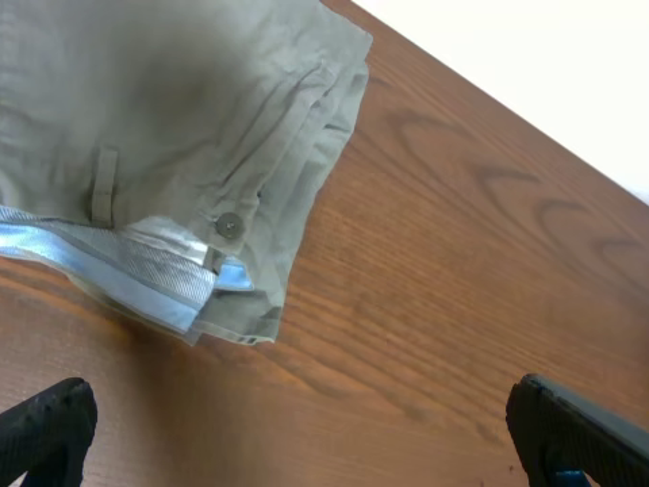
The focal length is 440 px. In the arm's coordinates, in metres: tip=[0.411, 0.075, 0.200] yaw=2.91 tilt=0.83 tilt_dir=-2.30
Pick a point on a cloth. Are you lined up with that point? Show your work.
Cloth: at (108, 135)
Spot straight below the gripper: (148, 369)
Offset right in the image ≈ -0.041 m
Offset up in the image ≈ 0.137 m
Image right, in the arm's axes = (cos(yaw), sin(yaw)) = (cos(2.91), sin(2.91)) = (-0.973, 0.230)
Image up, in the arm's axes = (-sin(yaw), cos(yaw)) = (-0.230, -0.973)
Move = offset right · image right + offset up · image up = -0.041 · (-0.973, 0.230) + 0.137 · (-0.230, -0.973) = (0.008, -0.143) m
New position = tip + move = (0.411, 0.075) + (0.008, -0.143) = (0.419, -0.068) m
Length of the move = √(0.008² + (-0.143)²) = 0.143 m
Lined up (within 0.02 m)? 0.143 ≥ 0.02, so no
